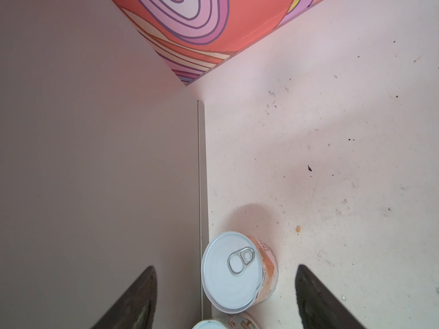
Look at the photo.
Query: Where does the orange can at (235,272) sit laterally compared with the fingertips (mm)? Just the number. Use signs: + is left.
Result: -16
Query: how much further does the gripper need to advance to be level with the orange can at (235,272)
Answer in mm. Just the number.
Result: 77
